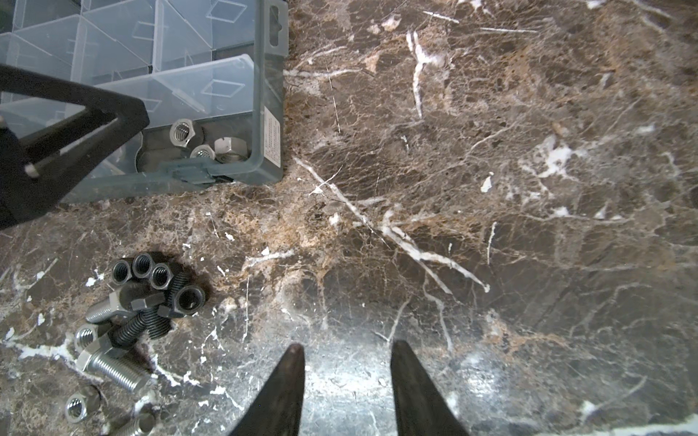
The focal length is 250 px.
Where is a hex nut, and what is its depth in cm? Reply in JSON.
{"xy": [83, 402], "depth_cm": 20.1}
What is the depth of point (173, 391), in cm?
19.9
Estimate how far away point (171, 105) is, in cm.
20.1
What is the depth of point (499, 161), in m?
0.175
